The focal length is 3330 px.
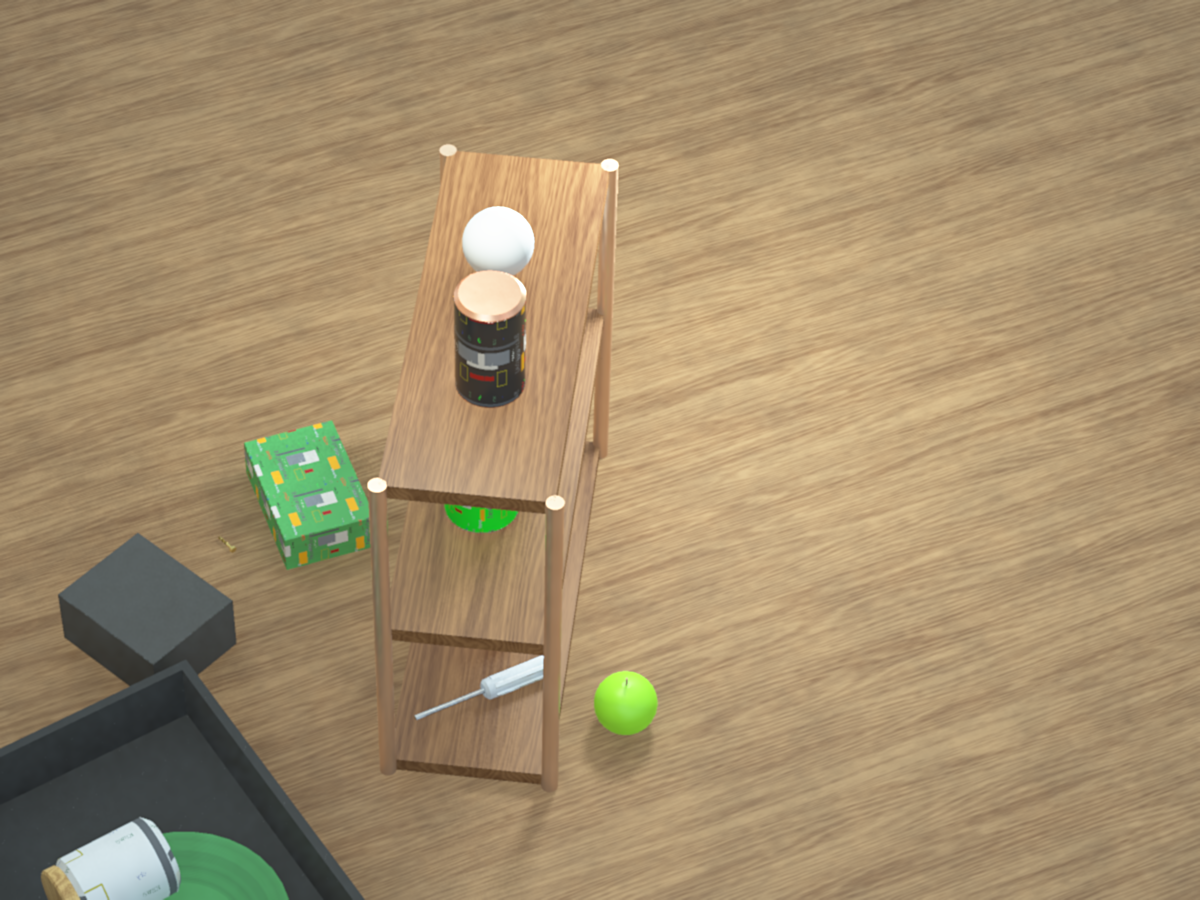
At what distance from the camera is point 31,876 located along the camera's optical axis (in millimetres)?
3248

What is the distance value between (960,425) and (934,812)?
21.08 inches

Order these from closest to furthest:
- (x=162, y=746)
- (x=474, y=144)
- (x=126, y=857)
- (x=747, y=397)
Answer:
1. (x=126, y=857)
2. (x=162, y=746)
3. (x=747, y=397)
4. (x=474, y=144)

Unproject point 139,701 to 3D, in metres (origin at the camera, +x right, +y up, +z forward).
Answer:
(-0.460, -0.251, 3.328)

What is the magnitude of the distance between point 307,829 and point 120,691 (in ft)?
0.842

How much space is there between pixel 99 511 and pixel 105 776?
0.359 metres

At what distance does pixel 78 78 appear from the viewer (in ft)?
13.292

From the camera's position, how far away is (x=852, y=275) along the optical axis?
3.849m

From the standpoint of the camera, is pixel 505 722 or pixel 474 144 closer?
pixel 505 722

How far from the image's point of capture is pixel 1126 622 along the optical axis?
3503mm

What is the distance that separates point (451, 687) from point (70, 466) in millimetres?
526

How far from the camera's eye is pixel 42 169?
394.0 centimetres

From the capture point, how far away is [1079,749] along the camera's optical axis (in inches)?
133.35

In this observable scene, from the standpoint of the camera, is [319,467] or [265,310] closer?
[319,467]

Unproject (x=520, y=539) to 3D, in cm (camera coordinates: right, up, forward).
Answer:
(-7.8, -8.8, 326.9)

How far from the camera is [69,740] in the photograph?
3303 mm

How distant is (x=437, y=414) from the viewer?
10.170 feet
